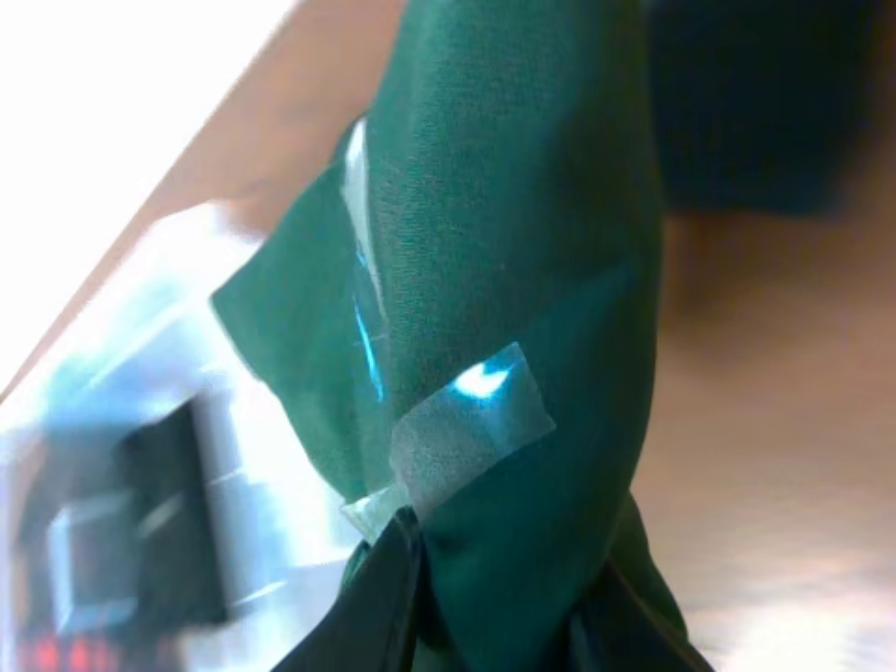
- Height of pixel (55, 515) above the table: 10.3cm.
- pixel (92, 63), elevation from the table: 10.3cm.
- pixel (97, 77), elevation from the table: 9.5cm.
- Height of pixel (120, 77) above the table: 8.0cm.
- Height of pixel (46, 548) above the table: 10.8cm.
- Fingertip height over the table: 19.8cm.
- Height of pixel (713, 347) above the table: 0.0cm.
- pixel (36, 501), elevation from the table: 11.4cm.
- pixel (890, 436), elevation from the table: 0.0cm.
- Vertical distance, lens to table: 27.4cm.
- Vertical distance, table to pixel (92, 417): 8.0cm.
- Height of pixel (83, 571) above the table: 8.7cm.
